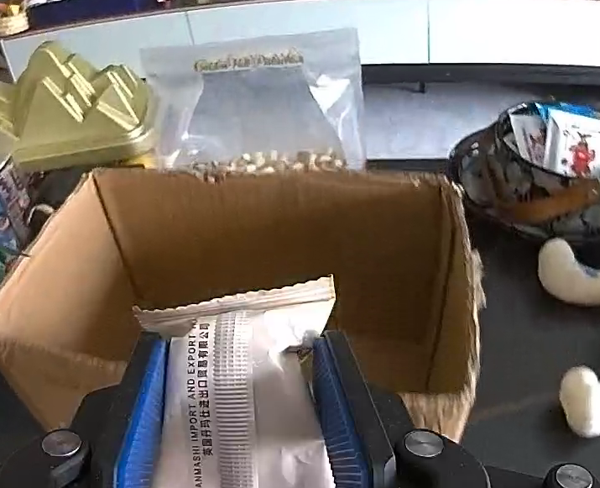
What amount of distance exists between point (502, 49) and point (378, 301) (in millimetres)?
1188

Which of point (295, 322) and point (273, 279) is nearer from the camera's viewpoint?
point (295, 322)

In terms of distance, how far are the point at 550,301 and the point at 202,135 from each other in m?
0.353

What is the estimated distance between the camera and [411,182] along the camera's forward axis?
0.290 meters

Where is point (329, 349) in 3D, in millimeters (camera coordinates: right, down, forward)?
(7, 23, 112)

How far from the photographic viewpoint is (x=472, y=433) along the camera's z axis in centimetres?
32.5

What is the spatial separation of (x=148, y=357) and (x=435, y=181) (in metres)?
0.220

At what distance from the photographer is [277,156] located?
491mm

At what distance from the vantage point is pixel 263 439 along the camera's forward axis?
0.110m

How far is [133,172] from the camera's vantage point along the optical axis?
32.3cm

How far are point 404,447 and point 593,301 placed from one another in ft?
1.236

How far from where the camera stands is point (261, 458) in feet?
0.358

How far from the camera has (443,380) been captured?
0.902 feet

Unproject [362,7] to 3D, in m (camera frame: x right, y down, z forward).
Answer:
(0.175, -0.603, 1.234)

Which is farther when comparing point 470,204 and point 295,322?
point 470,204

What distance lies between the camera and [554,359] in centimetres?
35.9

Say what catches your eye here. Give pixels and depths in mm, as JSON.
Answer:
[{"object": "silver snack packet", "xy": [242, 435], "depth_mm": 109}]

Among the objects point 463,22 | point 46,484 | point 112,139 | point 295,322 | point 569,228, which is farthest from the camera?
point 463,22
